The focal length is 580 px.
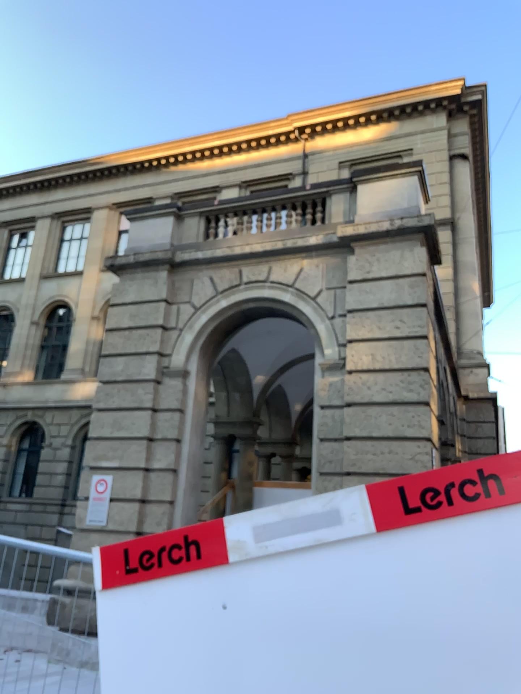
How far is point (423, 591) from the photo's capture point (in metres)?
1.73

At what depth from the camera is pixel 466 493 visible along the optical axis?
1757 millimetres

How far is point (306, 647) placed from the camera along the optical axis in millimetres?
1790

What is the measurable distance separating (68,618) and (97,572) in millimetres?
517

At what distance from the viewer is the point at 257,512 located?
1972mm

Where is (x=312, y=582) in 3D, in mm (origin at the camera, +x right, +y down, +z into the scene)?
(167, 771, 1849)

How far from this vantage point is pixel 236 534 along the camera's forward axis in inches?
77.2

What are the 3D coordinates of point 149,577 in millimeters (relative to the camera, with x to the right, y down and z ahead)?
(-377, 815, 1999)

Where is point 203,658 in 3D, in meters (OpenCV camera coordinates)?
(-0.18, 1.03, 1.88)

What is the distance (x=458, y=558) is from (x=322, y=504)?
0.43 meters

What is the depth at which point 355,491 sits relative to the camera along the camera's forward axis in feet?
6.17

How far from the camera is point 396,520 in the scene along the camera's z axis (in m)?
1.81

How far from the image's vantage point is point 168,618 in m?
1.96

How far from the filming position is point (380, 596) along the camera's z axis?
1767 mm
